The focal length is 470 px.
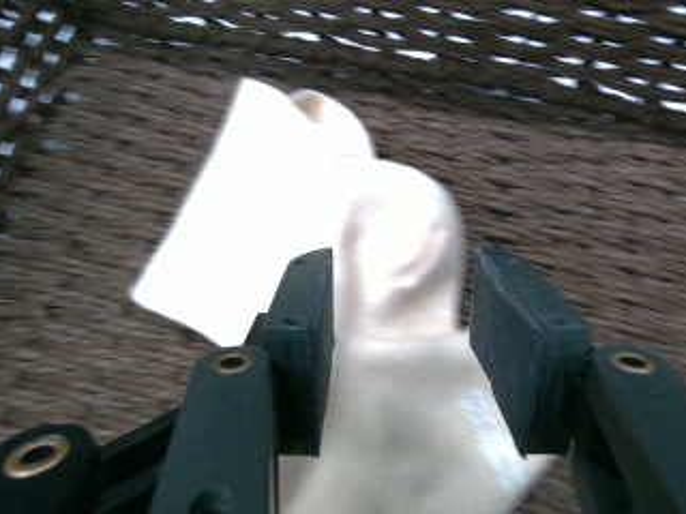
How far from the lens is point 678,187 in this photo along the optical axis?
0.527ft

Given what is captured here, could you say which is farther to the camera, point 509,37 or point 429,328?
point 509,37

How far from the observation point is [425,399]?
12.7 centimetres

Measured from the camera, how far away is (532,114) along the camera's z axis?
6.98 inches

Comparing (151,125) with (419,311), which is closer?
(419,311)

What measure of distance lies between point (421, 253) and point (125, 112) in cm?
13.8

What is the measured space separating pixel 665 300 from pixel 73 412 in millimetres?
199

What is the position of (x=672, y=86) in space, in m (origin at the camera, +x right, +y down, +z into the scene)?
(0.118, -0.061, 0.160)

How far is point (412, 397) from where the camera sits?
128 millimetres

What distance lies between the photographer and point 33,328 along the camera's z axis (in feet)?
0.550

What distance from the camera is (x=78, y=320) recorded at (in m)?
0.167

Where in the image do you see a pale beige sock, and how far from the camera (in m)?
(266,204), 0.165 m

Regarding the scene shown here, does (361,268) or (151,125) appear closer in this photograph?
(361,268)

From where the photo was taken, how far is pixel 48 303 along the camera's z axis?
0.559ft

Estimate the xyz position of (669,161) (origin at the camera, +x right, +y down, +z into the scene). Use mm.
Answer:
(120, -35, 164)

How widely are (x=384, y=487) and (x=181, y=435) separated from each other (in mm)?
80

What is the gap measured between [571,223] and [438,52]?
0.273ft

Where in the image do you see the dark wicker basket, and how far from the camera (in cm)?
(642, 215), 15.9 cm

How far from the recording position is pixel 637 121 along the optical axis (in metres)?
0.171
